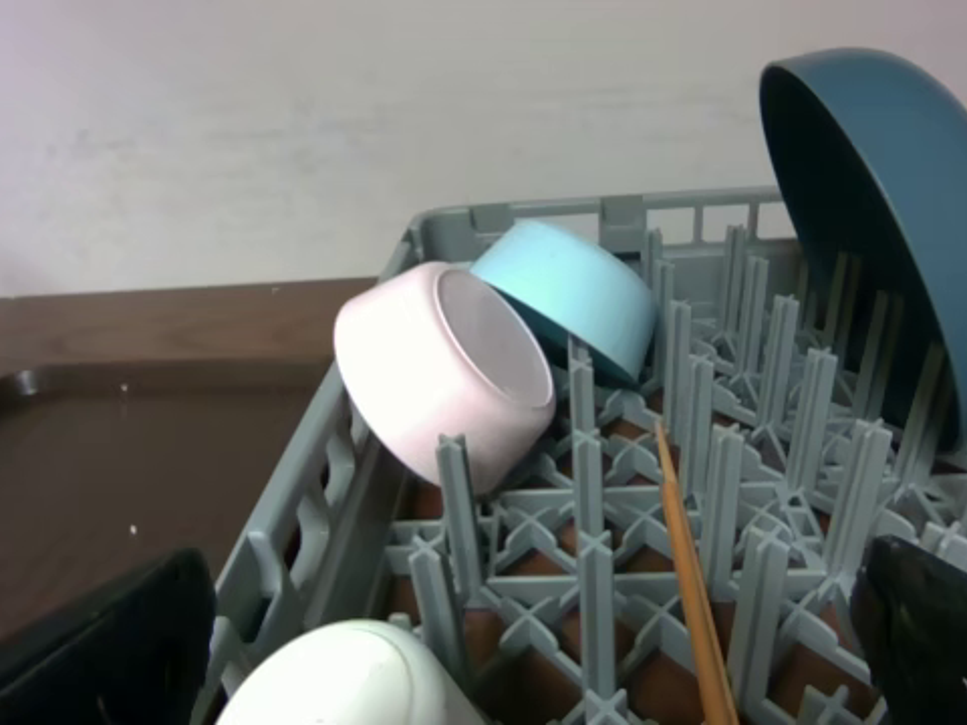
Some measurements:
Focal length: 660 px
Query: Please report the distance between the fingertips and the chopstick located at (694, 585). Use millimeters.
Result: 192 millimeters from the fingertips.
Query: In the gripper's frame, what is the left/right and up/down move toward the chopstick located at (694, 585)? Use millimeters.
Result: Shift 68 millimeters to the right and 122 millimeters down.
